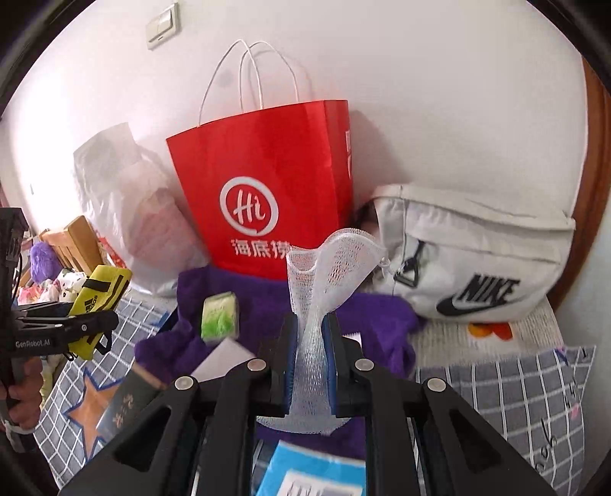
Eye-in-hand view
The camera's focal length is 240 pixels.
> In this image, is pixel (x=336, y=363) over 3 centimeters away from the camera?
yes
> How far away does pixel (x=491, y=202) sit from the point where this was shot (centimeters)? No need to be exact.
23 centimeters
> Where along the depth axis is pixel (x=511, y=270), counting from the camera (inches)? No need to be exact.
9 inches
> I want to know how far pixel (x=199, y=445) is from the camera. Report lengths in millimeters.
49 millimeters
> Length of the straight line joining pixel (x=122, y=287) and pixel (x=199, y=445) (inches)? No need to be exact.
7 inches
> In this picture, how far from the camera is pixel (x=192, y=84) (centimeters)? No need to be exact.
29 centimeters
